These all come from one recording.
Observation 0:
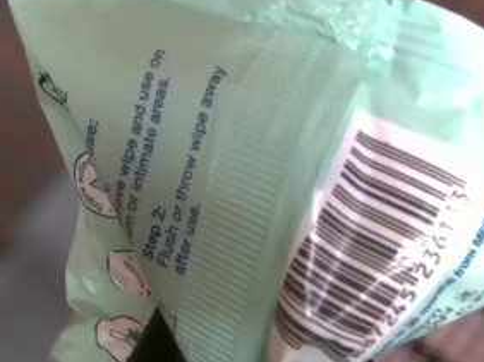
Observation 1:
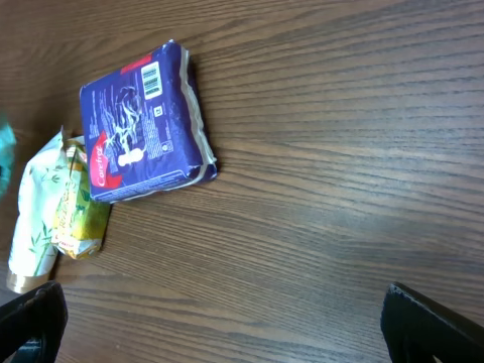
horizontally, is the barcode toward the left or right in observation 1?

left

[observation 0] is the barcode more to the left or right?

right

